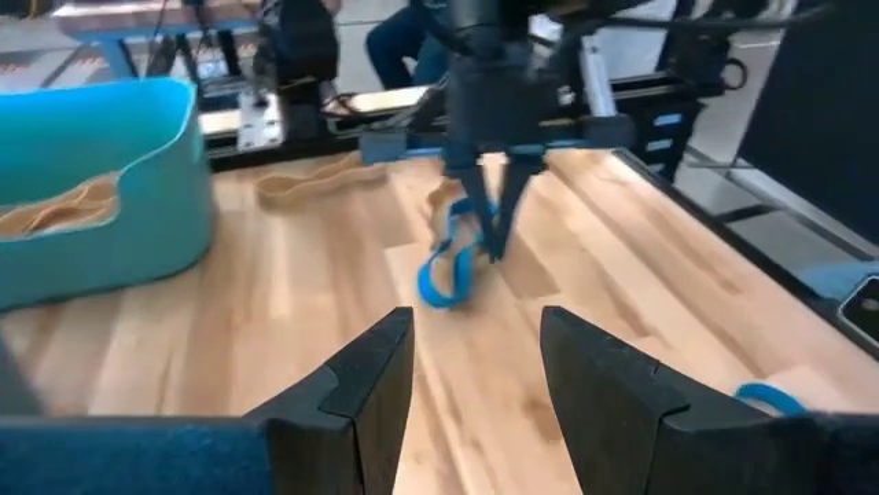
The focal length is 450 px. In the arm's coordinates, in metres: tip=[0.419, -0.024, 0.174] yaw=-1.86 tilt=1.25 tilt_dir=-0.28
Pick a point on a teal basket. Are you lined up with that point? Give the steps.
Teal basket: pixel (95, 193)
Going straight down, the gripper lands: below the image
Offset right in the image ≈ -0.328 m
Offset up in the image ≈ 0.271 m
Image right, in the arm's axes = (cos(yaw), sin(yaw)) = (cos(-1.86), sin(-1.86)) = (-0.285, -0.958)
Image up, in the arm's axes = (-sin(yaw), cos(yaw)) = (0.958, -0.285)
Move = offset right * image right + offset up * image up = -0.328 * (-0.285, -0.958) + 0.271 * (0.958, -0.285) = (0.353, 0.237) m
Target = tip + move = (0.419, -0.024) + (0.353, 0.237) = (0.772, 0.213) m
Distance to move = sqrt(0.353^2 + 0.237^2) = 0.425 m
Lined up (within 0.02 m)? 0.425 >= 0.02, so no
